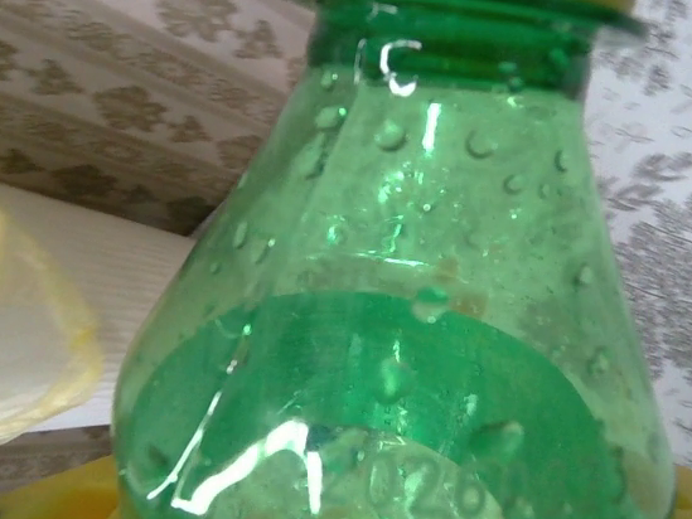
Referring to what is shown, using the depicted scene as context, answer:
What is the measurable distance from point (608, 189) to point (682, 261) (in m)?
0.059

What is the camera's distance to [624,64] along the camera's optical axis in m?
0.296

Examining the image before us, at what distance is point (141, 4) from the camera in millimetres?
410

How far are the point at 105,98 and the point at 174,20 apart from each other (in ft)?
0.395

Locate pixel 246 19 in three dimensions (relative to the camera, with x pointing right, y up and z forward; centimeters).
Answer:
(-8.9, 21.4, 43.8)

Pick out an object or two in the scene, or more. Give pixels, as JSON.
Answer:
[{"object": "green bottle", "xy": [398, 342]}]

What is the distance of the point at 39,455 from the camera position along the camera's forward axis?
76.0cm

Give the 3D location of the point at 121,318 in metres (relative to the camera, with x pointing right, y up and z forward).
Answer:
(-0.213, -0.056, 0.467)

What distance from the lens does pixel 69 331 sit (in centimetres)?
42.2

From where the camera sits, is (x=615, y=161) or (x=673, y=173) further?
(x=615, y=161)

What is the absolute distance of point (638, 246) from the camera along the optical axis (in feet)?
0.895

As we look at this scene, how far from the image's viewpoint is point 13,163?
549mm

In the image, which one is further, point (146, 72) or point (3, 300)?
point (146, 72)

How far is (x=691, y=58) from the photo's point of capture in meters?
0.270

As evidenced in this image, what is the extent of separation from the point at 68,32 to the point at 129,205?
26.8 centimetres

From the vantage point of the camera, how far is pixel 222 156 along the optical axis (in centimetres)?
59.6

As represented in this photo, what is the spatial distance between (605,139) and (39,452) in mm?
872

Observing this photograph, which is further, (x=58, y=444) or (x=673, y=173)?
(x=58, y=444)
